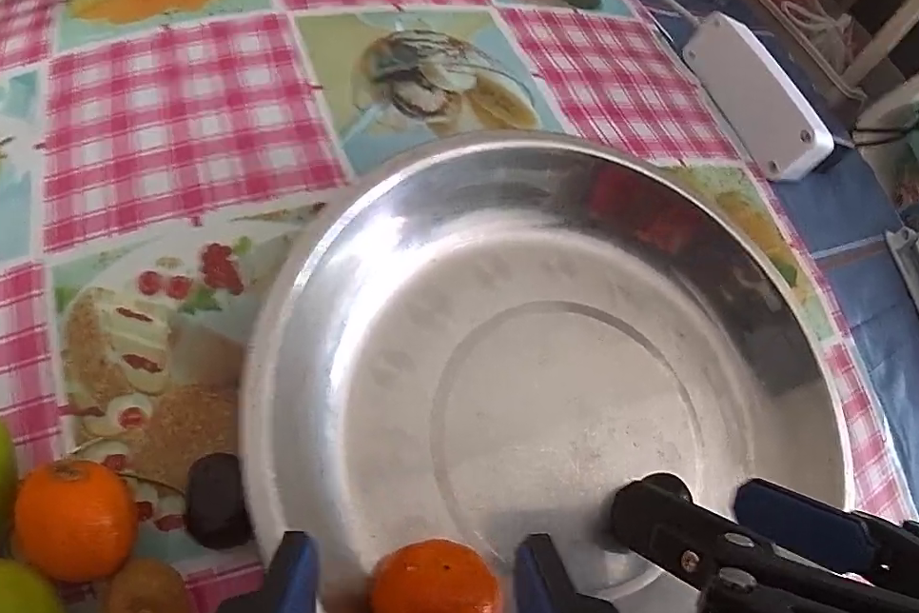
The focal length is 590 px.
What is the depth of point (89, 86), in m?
0.216
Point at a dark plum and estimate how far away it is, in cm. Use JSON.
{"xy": [217, 500], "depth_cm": 15.8}
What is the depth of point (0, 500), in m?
0.140
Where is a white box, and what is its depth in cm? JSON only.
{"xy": [758, 95], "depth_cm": 28.4}
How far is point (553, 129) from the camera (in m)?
0.265
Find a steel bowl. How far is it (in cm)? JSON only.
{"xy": [591, 255], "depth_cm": 23.7}
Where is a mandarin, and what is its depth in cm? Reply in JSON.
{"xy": [434, 601], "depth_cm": 15.2}
